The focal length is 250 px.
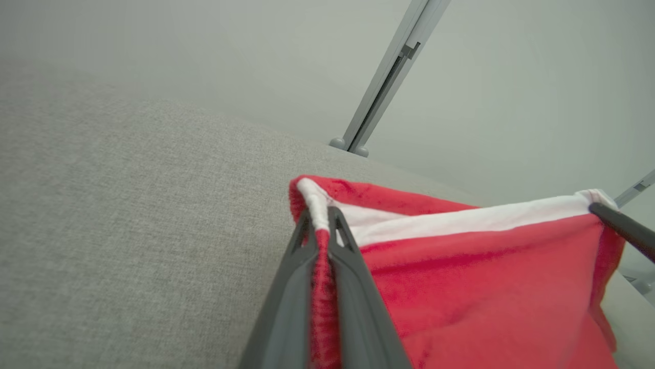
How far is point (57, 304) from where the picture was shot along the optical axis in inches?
3.90

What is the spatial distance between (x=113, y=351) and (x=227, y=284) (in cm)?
5.3

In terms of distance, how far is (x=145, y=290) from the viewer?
0.117m

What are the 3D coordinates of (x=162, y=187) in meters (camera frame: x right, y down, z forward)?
(-0.112, -0.005, 0.167)

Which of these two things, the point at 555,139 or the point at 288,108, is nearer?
the point at 288,108

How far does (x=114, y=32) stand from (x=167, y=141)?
0.503 meters

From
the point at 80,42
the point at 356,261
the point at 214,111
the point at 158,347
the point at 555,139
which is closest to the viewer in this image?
the point at 356,261

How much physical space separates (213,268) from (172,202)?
0.186 ft

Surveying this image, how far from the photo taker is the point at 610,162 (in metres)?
0.779

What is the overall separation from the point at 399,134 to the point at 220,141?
1.789ft

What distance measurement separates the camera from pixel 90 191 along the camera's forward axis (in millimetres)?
144

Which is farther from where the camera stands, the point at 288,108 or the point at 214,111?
the point at 288,108

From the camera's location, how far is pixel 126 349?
0.098 meters

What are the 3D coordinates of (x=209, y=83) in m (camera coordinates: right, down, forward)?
(-0.274, -0.254, 0.567)

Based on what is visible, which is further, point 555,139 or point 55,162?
point 555,139

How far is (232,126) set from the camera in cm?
27.1

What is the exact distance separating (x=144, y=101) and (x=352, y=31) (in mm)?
435

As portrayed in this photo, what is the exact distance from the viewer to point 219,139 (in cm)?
24.0

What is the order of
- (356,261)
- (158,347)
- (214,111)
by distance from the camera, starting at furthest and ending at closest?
1. (214,111)
2. (158,347)
3. (356,261)

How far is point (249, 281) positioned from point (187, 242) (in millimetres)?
43

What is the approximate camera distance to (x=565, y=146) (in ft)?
2.398

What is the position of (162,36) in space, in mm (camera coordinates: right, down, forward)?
(-344, -325, 500)

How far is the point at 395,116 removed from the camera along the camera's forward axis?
25.45 inches
